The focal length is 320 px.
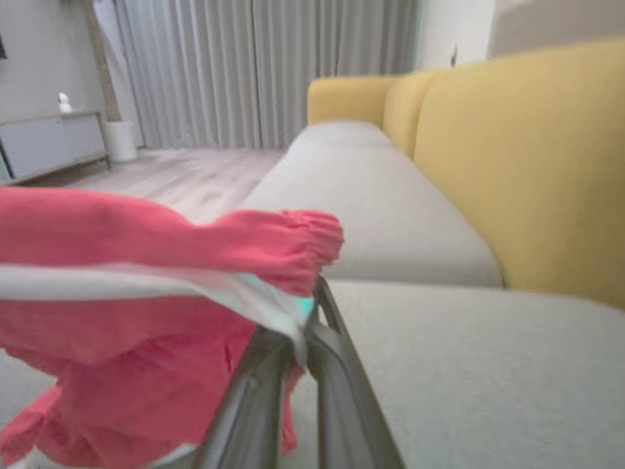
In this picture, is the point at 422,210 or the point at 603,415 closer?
the point at 603,415

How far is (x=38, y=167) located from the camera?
2069 millimetres

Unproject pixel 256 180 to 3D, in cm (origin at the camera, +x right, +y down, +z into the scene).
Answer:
(-41.0, -39.7, 237.8)

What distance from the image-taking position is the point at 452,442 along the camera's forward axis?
0.706 ft

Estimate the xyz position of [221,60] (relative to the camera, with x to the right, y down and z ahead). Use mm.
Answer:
(-959, -1812, 3435)

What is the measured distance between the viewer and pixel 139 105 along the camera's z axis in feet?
12.058

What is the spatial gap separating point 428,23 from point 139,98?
3.045 meters

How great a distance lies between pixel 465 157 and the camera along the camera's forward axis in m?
0.849

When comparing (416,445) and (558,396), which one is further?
(558,396)

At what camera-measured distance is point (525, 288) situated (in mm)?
545

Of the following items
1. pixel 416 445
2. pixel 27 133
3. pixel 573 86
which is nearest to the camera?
pixel 416 445

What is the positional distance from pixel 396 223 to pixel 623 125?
1.133 feet

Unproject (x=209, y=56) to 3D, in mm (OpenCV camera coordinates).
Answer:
(-1073, -1857, 3422)

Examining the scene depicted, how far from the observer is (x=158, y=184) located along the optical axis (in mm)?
2359

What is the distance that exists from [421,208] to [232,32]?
3420 mm

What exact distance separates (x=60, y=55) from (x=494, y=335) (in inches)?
142.56

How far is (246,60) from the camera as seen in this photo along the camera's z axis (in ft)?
11.212

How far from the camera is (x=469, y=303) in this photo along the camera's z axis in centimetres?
38.6

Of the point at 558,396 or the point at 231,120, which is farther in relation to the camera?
the point at 231,120

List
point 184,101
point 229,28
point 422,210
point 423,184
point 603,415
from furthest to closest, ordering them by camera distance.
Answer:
point 184,101
point 229,28
point 423,184
point 422,210
point 603,415

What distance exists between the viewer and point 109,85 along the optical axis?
2985mm

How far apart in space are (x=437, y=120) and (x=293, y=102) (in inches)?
105.11

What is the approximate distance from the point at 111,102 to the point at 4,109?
1.005 metres
